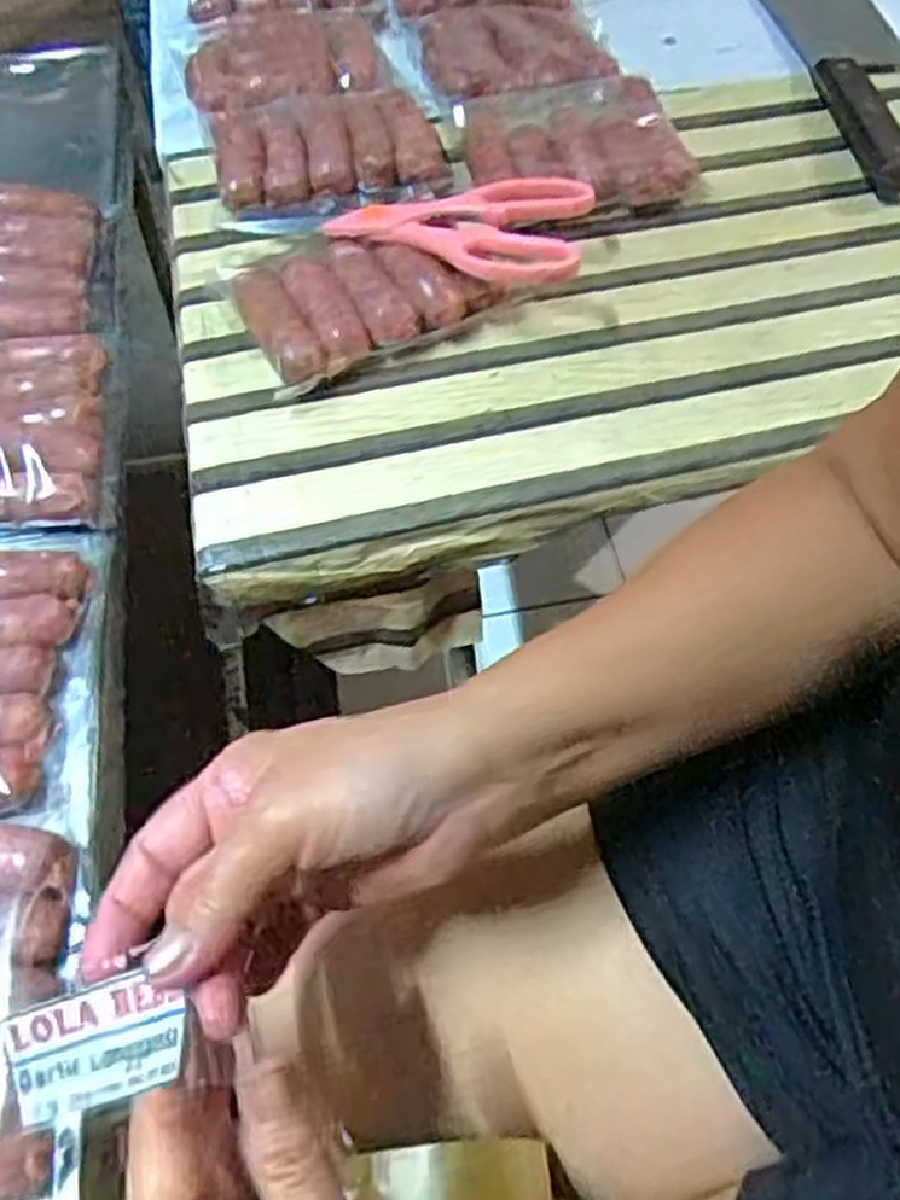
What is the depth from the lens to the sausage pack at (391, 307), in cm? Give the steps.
Edges: (281, 383), (517, 292)
Real size across the line of sight ≈ 13.8 cm
Apparent size = √((517 - 281)² + (383 - 292)²) = 253 px
Focal length ≈ 960 px
Depth = focal length · real size / apparent size = 960 · 13.8 / 253 = 52.4 cm
